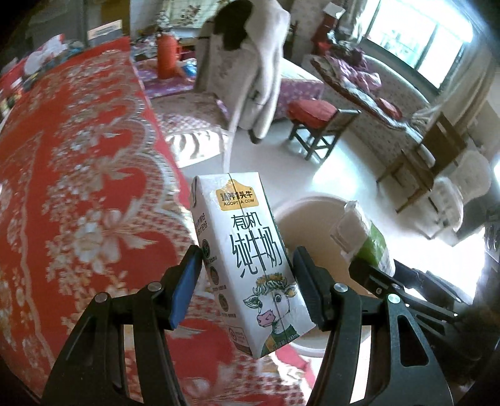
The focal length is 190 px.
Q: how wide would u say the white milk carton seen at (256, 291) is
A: 4.9cm
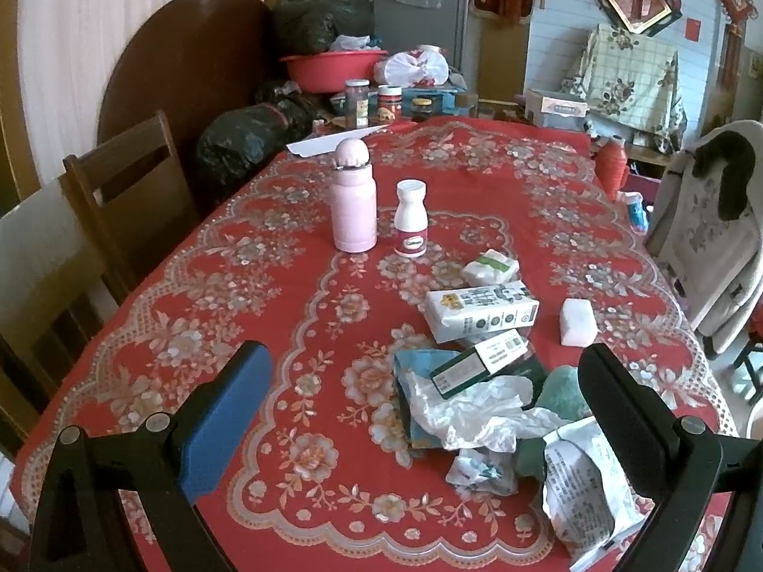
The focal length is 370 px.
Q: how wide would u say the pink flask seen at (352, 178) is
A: 6.3cm
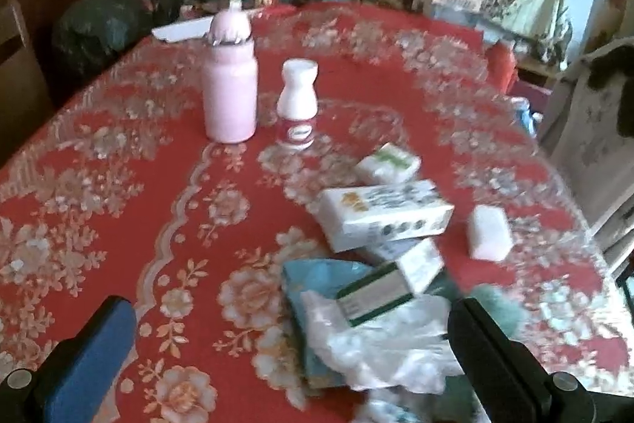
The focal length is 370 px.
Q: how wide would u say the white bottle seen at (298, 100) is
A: 4.8cm
